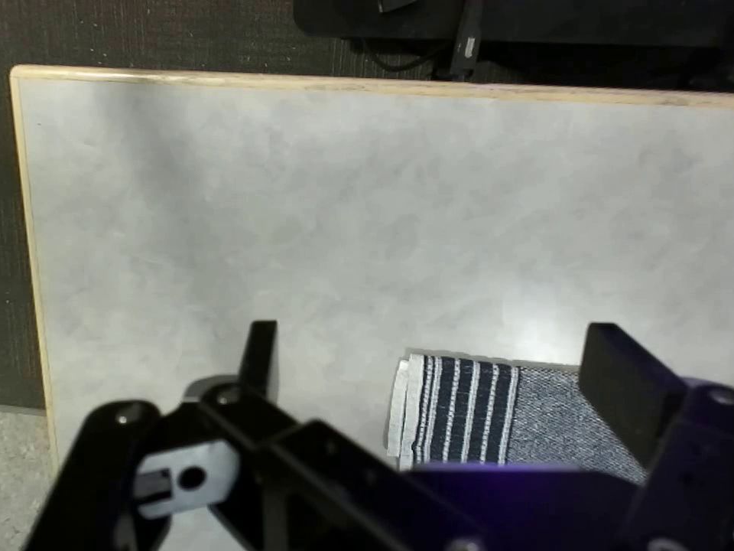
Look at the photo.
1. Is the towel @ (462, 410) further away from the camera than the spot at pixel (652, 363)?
Yes.
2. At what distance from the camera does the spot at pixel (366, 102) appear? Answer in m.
0.53 metres.
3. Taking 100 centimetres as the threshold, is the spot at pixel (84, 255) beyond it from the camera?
No.
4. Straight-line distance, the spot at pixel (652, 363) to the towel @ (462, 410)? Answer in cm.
48 centimetres.
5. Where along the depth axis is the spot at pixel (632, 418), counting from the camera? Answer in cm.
14 centimetres.
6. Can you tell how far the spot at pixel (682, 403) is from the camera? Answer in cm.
12 centimetres.
